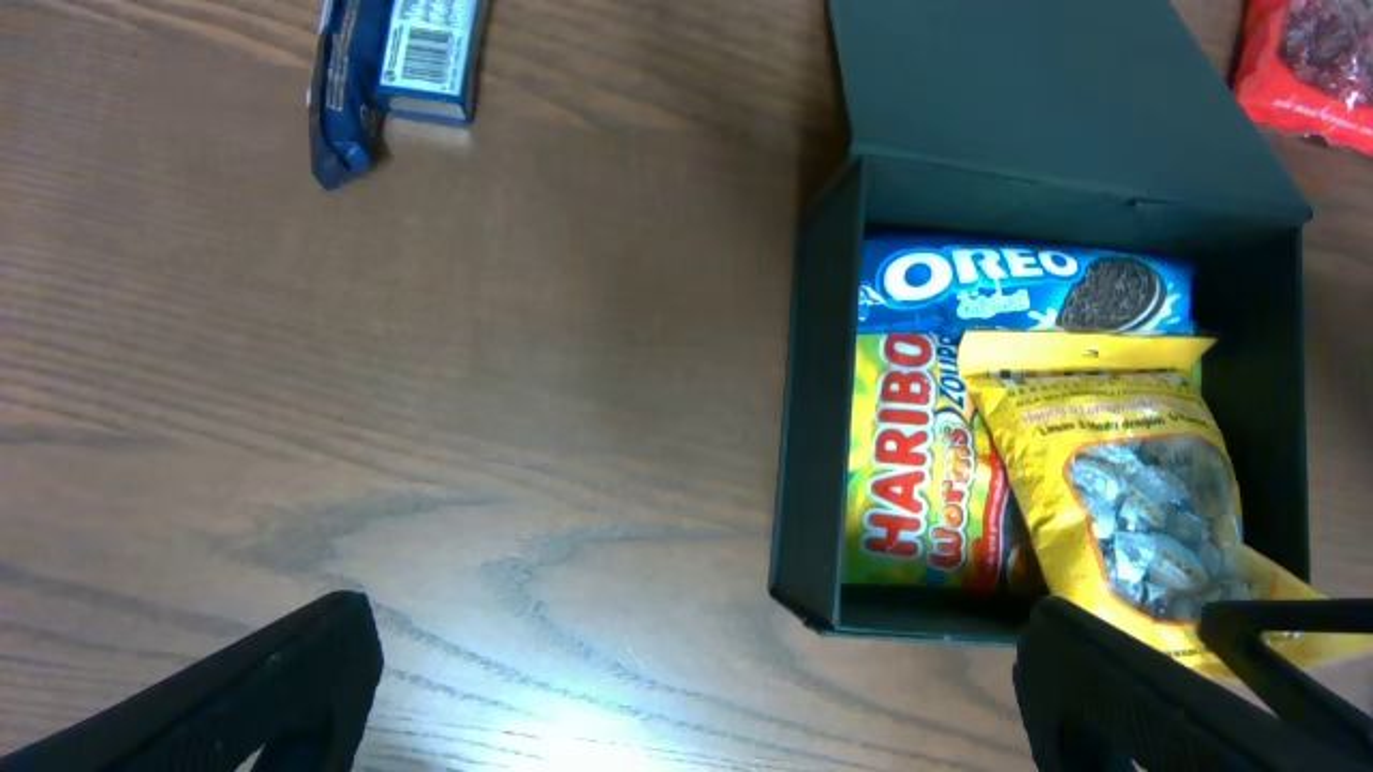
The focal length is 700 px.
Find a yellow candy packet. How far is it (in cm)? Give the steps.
Pixel: (1108, 440)
Opposite edges: (1074, 332), (1222, 677)
Apparent span = sqrt((1222 - 1074)^2 + (677 - 332)^2) = 375 px
Real span: about 14.2 cm
Distance from the camera = focal length * real span / apparent span = 700 * 14.2 / 375 = 26.5 cm
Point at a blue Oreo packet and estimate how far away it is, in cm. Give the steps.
Pixel: (947, 286)
Opposite edges: (1023, 328), (1028, 242)
Apparent span = sqrt((1028 - 1023)^2 + (328 - 242)^2) = 86 px
Real span: about 3.8 cm
Distance from the camera = focal length * real span / apparent span = 700 * 3.8 / 86 = 30.9 cm
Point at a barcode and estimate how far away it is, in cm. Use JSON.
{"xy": [425, 65], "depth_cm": 30.9}
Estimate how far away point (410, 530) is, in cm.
30.6
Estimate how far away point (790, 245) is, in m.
0.345
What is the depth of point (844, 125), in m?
0.351
